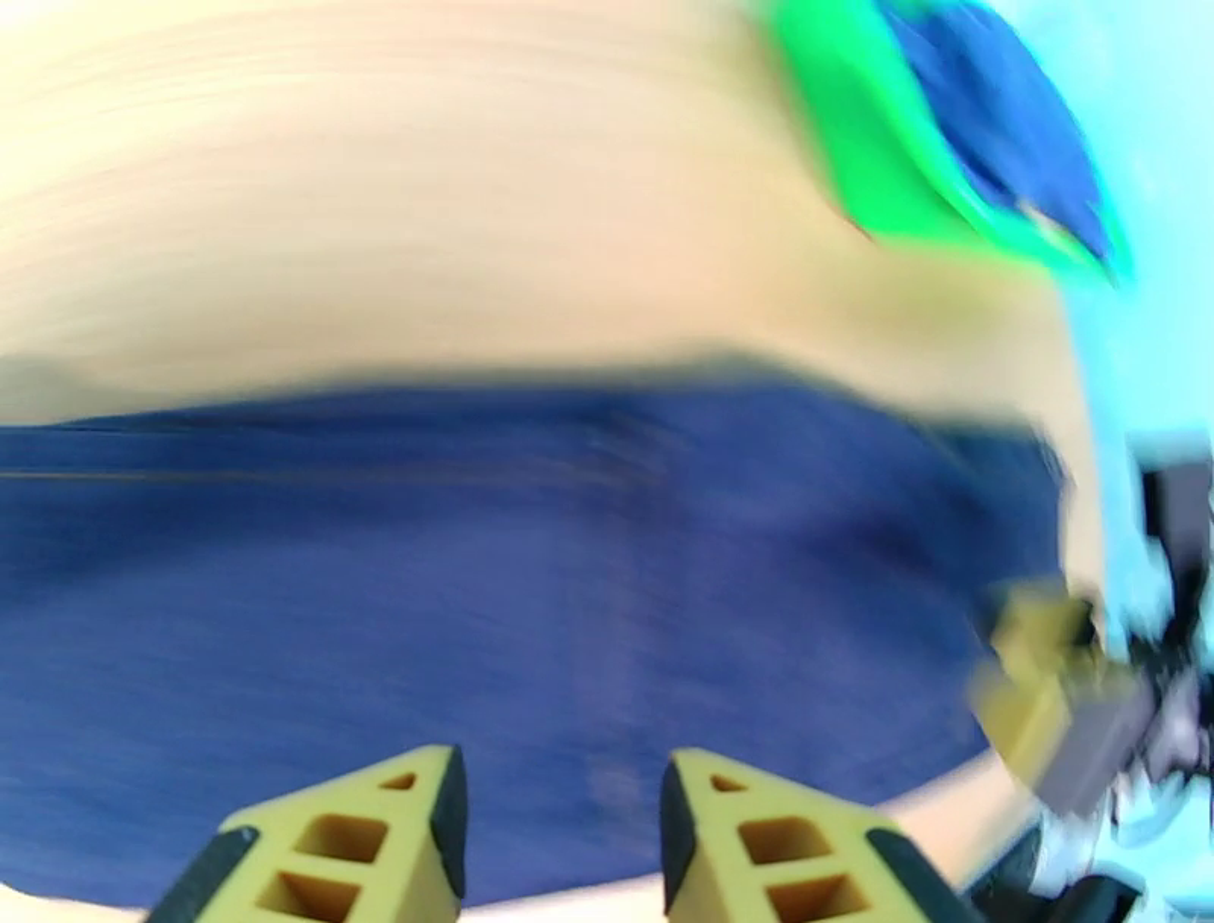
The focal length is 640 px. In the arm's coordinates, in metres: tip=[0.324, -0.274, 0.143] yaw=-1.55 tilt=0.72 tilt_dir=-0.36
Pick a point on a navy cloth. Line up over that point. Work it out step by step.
Navy cloth: pixel (258, 600)
Where the gripper would land: (459, 668)
Error right in the picture ≈ -0.072 m
Error up in the picture ≈ 0.021 m
Picture right, in the arm's axes = (cos(yaw), sin(yaw)) = (cos(-1.55), sin(-1.55)) = (0.021, -1.000)
Picture up, in the arm's axes = (-sin(yaw), cos(yaw)) = (1.000, 0.021)
Move = error right × picture right + error up × picture up = -0.072 × (0.021, -1.000) + 0.021 × (1.000, 0.021) = (0.019, 0.072) m
New position = tip + move = (0.324, -0.274) + (0.019, 0.072) = (0.343, -0.202) m
Length of the move = √(0.019² + 0.072²) = 0.074 m
Lined up before moving (within 0.02 m)? 0.074 ≥ 0.02, so no
